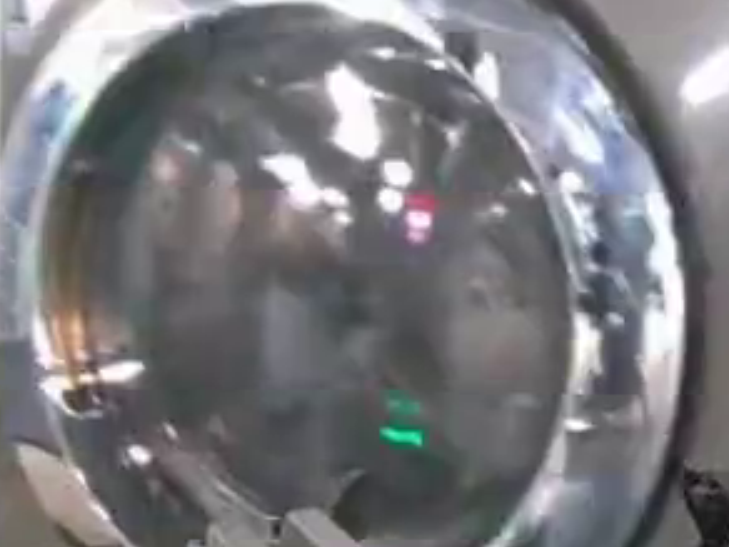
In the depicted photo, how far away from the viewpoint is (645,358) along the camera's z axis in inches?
19.37

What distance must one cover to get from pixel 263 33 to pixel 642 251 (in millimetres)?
322

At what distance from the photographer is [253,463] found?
0.667 m

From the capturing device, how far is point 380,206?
0.595 metres

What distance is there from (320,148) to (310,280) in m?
0.099

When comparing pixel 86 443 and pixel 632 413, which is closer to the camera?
pixel 632 413

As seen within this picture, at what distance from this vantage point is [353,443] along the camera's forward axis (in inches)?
24.20

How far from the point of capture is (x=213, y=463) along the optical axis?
2.249 feet

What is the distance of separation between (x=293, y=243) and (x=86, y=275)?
18.0cm

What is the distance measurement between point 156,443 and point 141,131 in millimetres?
251

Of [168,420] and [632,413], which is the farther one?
[168,420]

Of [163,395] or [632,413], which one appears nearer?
[632,413]

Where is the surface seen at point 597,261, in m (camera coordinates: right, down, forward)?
(0.149, -0.008, 0.504)

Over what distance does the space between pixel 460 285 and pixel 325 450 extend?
0.556ft

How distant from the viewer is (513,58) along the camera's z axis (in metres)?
0.529

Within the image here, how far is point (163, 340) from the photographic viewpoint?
0.695m

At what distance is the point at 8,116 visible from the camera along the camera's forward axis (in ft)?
2.389

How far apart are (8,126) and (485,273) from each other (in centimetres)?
42.5

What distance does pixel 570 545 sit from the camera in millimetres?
517

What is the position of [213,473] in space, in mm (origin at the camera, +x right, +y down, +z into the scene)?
(-120, 163, 685)

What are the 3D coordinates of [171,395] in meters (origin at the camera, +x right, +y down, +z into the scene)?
(-0.155, 0.100, 0.696)
